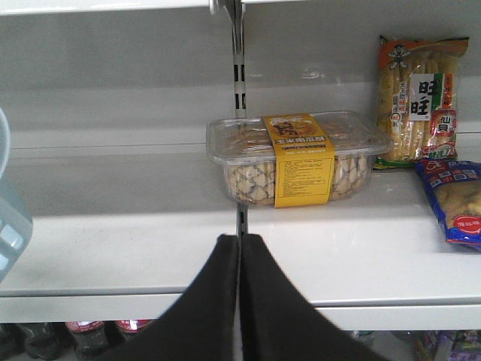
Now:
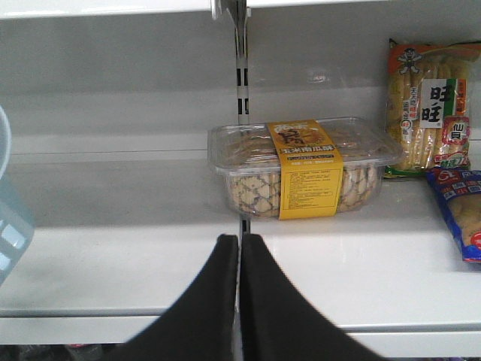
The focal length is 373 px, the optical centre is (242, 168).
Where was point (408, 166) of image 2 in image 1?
[398, 157]
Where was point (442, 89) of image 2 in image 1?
[430, 84]
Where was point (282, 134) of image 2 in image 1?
[278, 126]
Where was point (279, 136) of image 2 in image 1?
[274, 128]
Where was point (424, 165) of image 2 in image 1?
[413, 156]
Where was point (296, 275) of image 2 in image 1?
[290, 257]
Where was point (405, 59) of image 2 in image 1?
[394, 54]
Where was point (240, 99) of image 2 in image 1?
[237, 94]
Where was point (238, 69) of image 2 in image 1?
[235, 65]
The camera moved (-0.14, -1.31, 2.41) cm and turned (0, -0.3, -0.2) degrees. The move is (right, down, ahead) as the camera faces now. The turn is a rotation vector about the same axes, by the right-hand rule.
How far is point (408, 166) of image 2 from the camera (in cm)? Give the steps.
Match in image 1: (398, 157)
Lens distortion: small
Corrected for the turn = (398, 157) rotated by (0, 0.3, 0.2) degrees = (400, 158)
Disparity in x = 400 − 408 = -8 px, too small to triangulate
Depth by eye ≈ 56.4 cm
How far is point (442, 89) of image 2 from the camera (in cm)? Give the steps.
Match in image 1: (430, 84)
Lens distortion: small
Corrected for the turn = (430, 84) rotated by (0, 0.3, 0.2) degrees = (433, 84)
Disparity in x = 433 − 442 = -9 px, too small to triangulate
Depth by eye ≈ 54.4 cm
